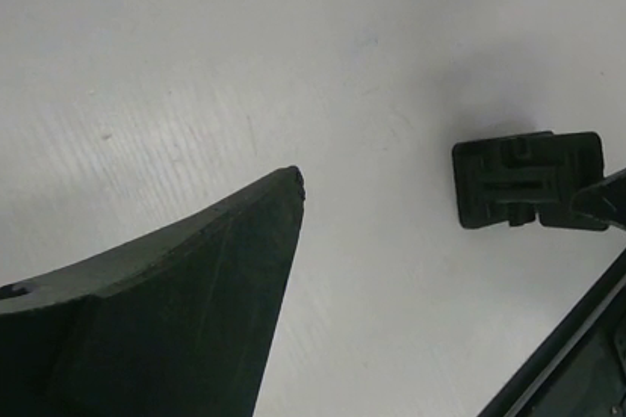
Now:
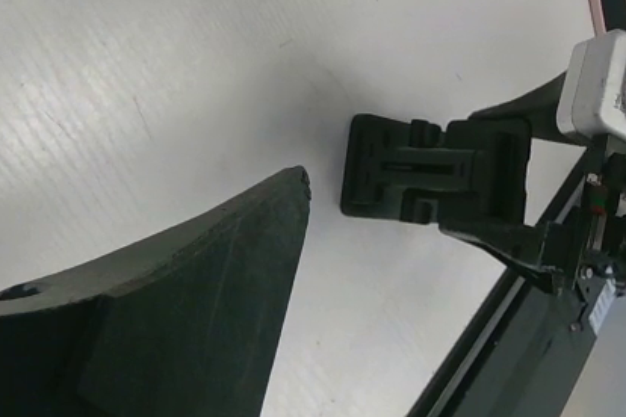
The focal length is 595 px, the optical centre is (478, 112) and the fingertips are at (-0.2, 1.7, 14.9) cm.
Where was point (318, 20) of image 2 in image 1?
[404, 73]
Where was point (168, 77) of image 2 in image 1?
[277, 104]
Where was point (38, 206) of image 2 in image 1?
[163, 191]
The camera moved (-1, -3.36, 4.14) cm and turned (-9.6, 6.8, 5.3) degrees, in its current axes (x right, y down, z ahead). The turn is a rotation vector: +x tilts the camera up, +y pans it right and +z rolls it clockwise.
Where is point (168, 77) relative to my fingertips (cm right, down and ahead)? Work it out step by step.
In image 1: (277, 104)
Lens distortion: small
Corrected for the turn = (277, 104) rotated by (9.6, -6.8, -5.3) degrees = (186, 24)
Parallax in y = 24 - 77 = -53 px
Pixels from centre = 24 - 112 = -88 px
Depth = (focal length · move down - pixels from centre · move ahead) / parallax = (595 · (-3.36) - (-88) · 4.14) / (-53) = (-1999.2 - (-364.32)) / (-53) = -1634.88 / (-53) = 30.8 cm
Right of the camera ≈ -16.2 cm
Down from the camera ≈ -1.8 cm
Offset = (right, down, depth) - fingertips = (-16.2, -1.8, 30.8) - (-0.2, 1.7, 14.9) = (-16.0, -3.5, 15.9) cm
Between the fingers? no
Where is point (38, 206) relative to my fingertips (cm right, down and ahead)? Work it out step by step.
In image 1: (163, 191)
Lens distortion: small
Corrected for the turn = (163, 191) rotated by (9.6, -6.8, -5.3) degrees = (76, 127)
Parallax in y = 127 - 206 = -79 px
Pixels from centre = 127 - 112 = 15 px
Depth = (focal length · move down - pixels from centre · move ahead) / parallax = (595 · (-3.36) - 15 · 4.14) / (-79) = (-1999.2 - 62.1) / (-79) = -2061.3 / (-79) = 26.1 cm
Right of the camera ≈ -19.6 cm
Down from the camera ≈ 4.2 cm
Offset = (right, down, depth) - fingertips = (-19.6, 4.2, 26.1) - (-0.2, 1.7, 14.9) = (-19.4, 2.5, 11.2) cm
Between the fingers? no
